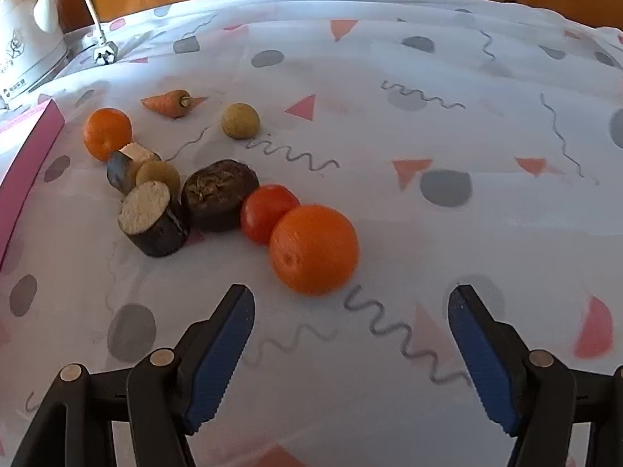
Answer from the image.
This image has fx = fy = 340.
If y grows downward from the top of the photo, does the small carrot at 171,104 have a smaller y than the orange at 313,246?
yes
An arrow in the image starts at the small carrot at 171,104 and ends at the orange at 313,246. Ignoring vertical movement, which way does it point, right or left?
right
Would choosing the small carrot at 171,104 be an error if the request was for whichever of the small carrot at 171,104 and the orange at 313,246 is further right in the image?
yes
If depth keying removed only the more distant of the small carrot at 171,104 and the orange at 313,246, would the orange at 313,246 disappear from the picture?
no
